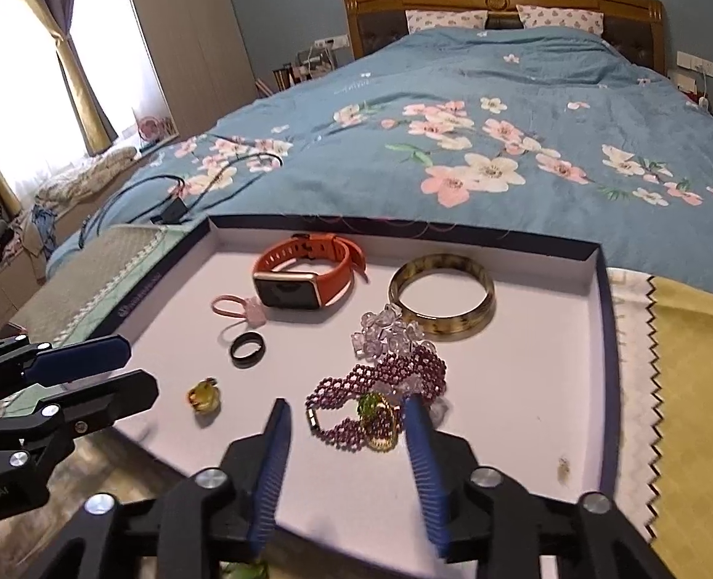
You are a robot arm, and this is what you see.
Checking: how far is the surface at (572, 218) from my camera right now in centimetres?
37.7

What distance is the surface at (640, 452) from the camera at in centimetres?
12.4

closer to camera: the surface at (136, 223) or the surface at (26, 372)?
surface at (26, 372)

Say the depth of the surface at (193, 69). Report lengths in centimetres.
208.8

